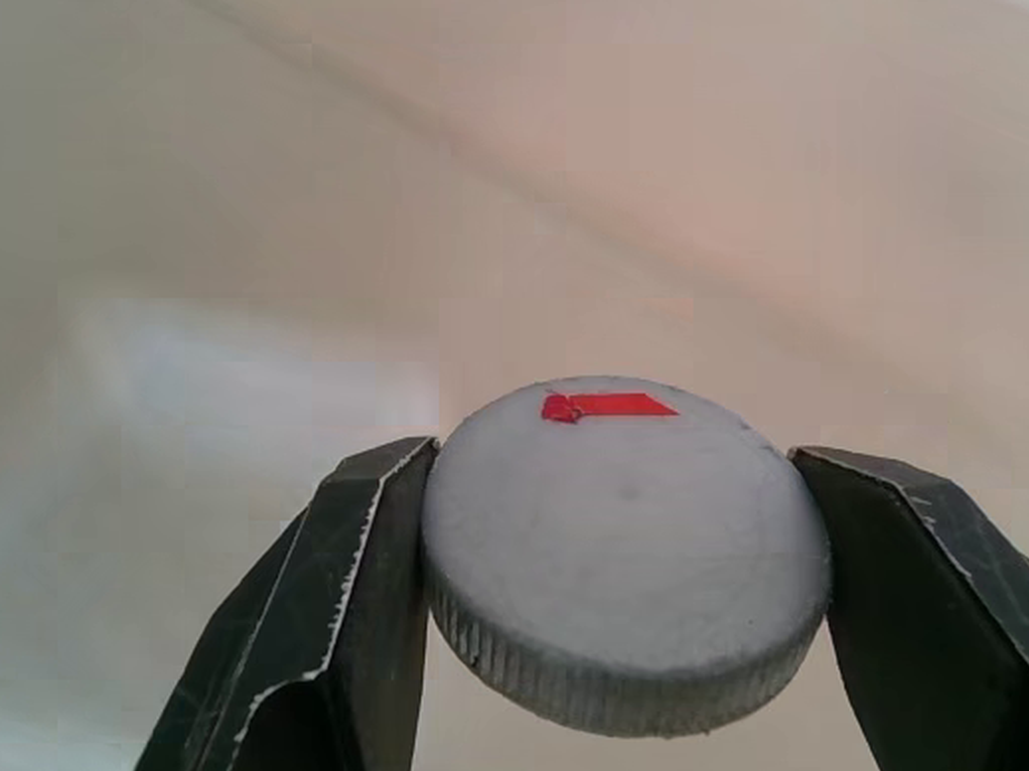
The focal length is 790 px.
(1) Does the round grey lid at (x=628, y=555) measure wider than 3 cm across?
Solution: yes
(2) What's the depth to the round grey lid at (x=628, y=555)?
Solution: I'd say 8.1 cm.
